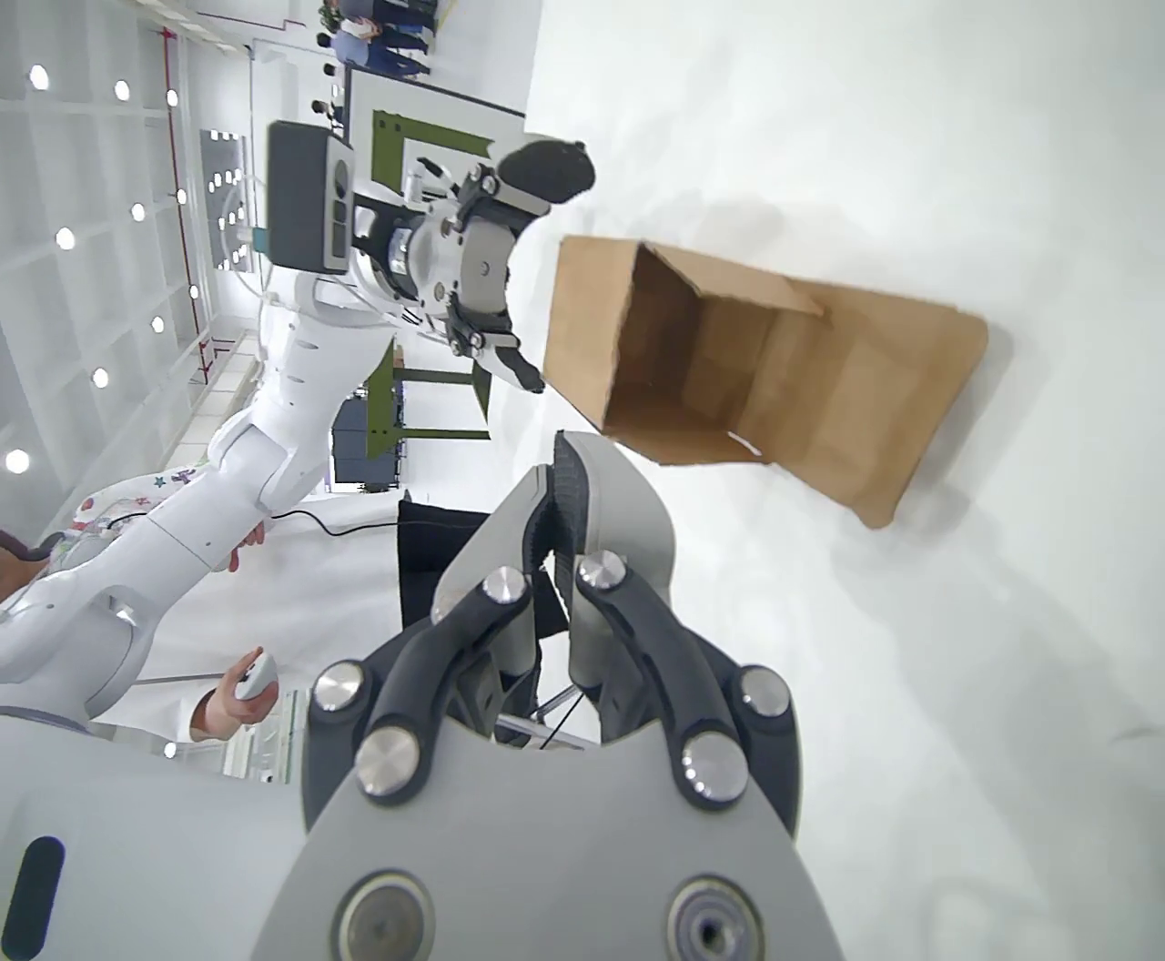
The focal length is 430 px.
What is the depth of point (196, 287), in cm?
577.9
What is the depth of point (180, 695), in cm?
64.4
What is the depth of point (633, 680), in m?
0.072
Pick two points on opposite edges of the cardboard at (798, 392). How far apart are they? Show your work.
Actual size ~ 17.9 cm
Endpoints: (548, 339), (939, 423)
Size in the image = sqrt((939 - 548)**2 + (423 - 339)**2) = 400 px
